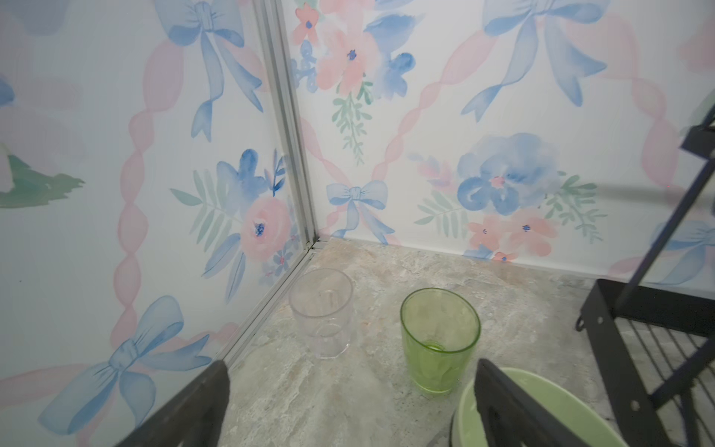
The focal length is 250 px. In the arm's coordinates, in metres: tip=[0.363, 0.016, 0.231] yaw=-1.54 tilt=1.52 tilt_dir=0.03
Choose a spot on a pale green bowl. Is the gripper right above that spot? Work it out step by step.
Pale green bowl: pixel (569, 410)
Where the gripper would land: below the image
Error right in the image ≈ 0.155 m
Error up in the image ≈ 0.040 m
Image right, in the arm's axes = (cos(yaw), sin(yaw)) = (cos(-1.54), sin(-1.54)) = (0.031, -1.000)
Image up, in the arm's axes = (-sin(yaw), cos(yaw)) = (1.000, 0.031)
Move = error right × image right + error up × image up = 0.155 × (0.031, -1.000) + 0.040 × (1.000, 0.031) = (0.045, -0.154) m
Target = tip + move = (0.363, 0.016) + (0.045, -0.154) = (0.408, -0.138) m
Length of the move = √(0.045² + (-0.154)²) = 0.160 m
Lined up (within 0.02 m)? 0.160 ≥ 0.02, so no
